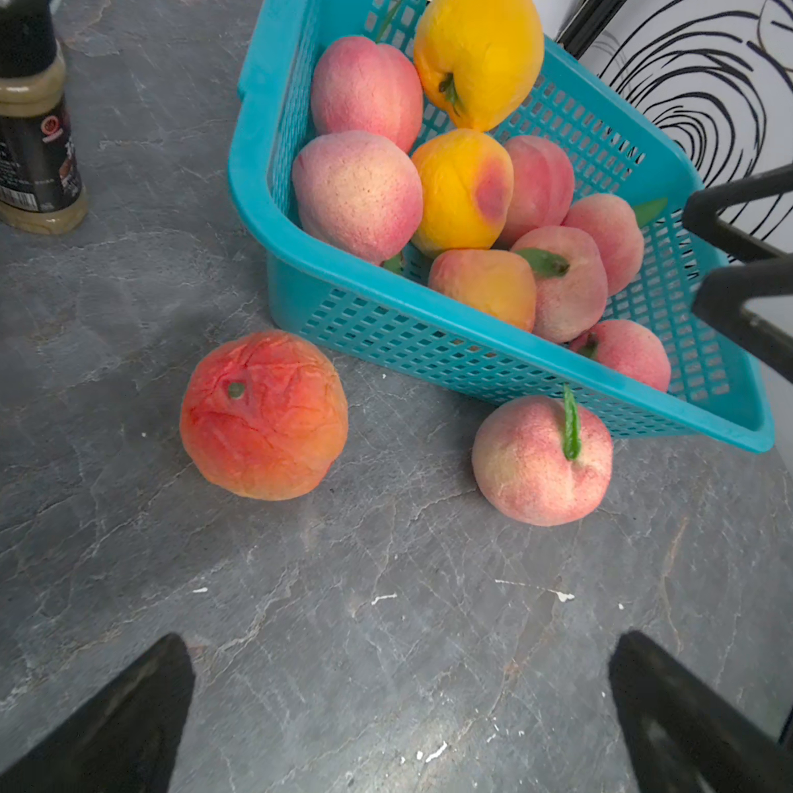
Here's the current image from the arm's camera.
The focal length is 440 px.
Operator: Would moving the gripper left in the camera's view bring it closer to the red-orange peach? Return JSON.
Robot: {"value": "yes"}
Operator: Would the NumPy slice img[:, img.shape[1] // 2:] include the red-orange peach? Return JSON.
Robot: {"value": "no"}
